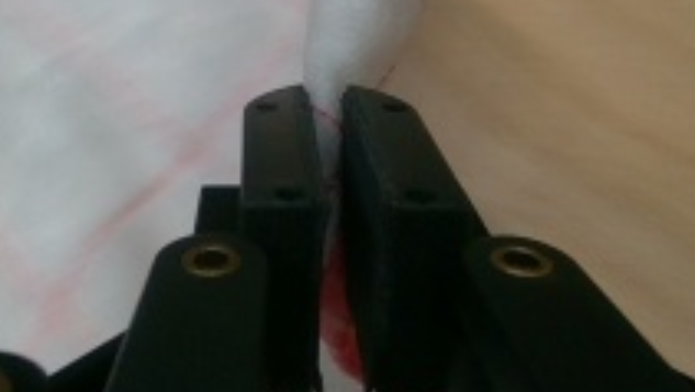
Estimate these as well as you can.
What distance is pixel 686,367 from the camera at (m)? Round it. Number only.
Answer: 0.14
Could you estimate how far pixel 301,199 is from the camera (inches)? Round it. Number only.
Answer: 3
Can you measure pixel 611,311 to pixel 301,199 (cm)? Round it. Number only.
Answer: 3
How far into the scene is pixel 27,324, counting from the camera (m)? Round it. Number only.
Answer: 0.13
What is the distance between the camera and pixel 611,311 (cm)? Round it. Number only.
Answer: 7
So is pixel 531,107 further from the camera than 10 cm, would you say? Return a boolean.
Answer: true
